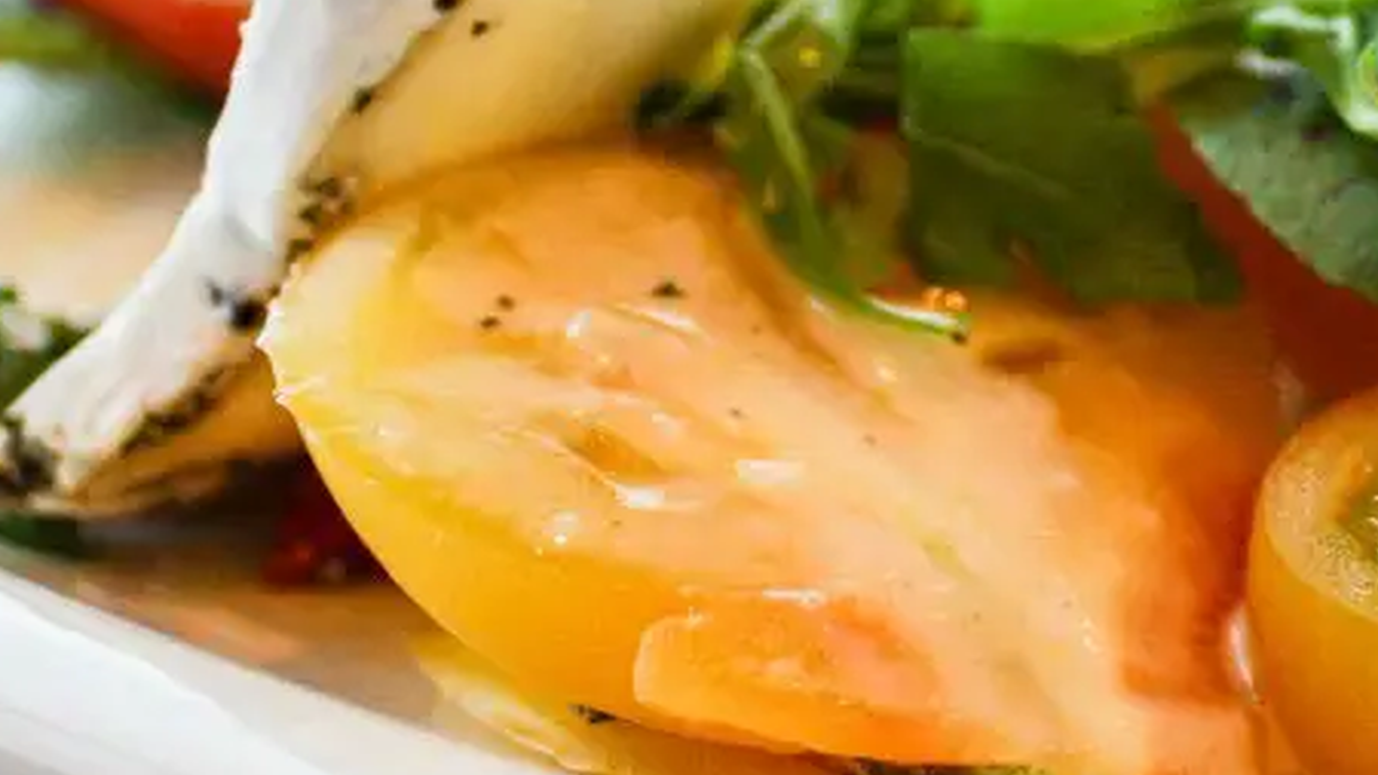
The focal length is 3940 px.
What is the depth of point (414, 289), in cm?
19.7
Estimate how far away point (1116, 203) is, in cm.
20.8
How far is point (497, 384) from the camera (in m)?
0.195
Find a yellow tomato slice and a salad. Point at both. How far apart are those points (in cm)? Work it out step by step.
Yellow tomato slice: at (788, 482), depth ≈ 19.3 cm
Salad: at (1070, 197), depth ≈ 20.7 cm
Offset in the image plane ≈ 1.9 cm
Depth offset = 20.7 − 19.3 = 1.4 cm
Total distance = √(offset in the image plane² + depth offset²) = √(1.9² + 1.4²) = 2.4 cm
